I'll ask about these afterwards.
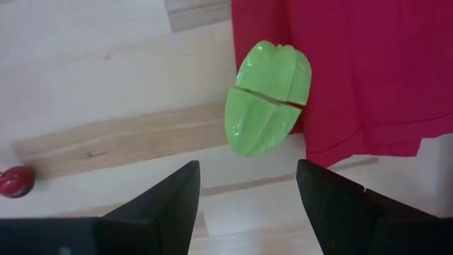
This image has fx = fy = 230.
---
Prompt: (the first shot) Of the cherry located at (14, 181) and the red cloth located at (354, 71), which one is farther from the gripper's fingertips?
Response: The cherry.

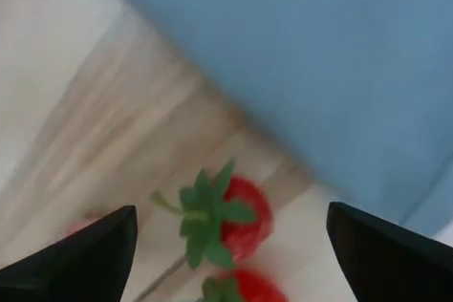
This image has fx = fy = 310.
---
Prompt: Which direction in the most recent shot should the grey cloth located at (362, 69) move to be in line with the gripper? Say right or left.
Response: Left.

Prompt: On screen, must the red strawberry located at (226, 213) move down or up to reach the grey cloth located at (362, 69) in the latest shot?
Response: Up.

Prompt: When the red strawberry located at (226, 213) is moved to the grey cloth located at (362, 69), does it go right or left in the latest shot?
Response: Right.

